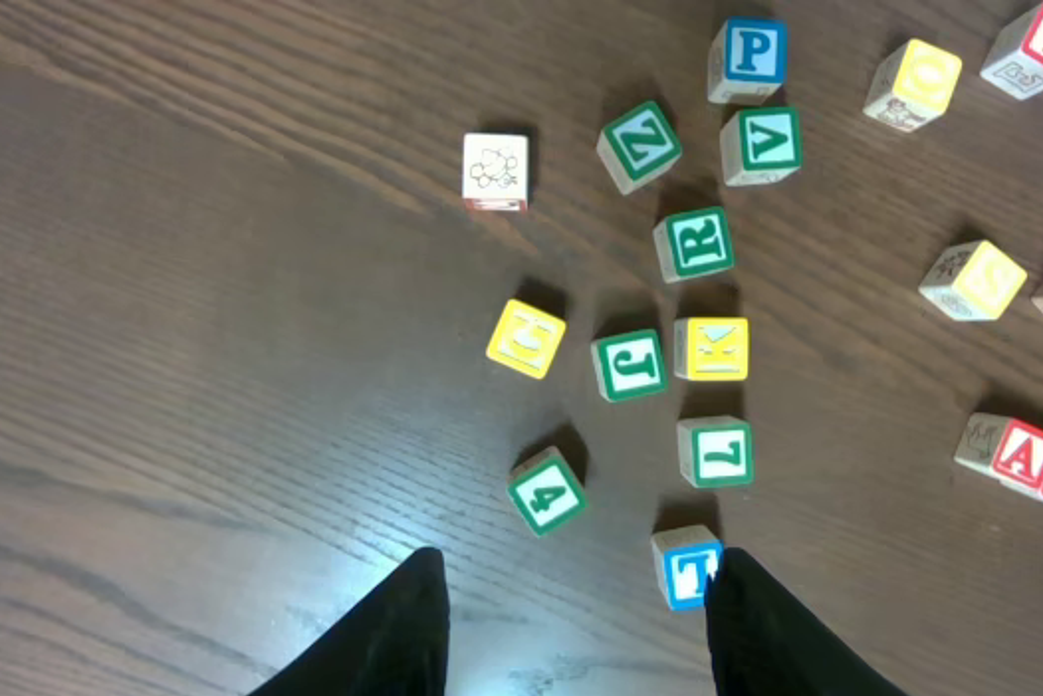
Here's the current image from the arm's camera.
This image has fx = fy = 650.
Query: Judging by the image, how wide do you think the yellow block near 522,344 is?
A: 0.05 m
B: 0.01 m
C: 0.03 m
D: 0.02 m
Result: C: 0.03 m
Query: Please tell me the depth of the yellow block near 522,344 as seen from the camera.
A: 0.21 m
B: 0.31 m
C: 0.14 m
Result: B: 0.31 m
